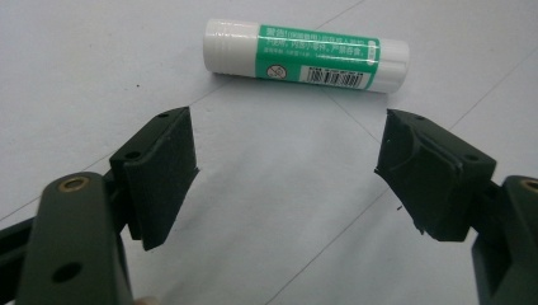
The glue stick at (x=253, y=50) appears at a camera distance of thirteen centimetres.
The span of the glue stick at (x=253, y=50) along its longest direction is ten centimetres.
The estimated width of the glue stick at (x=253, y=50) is two centimetres.
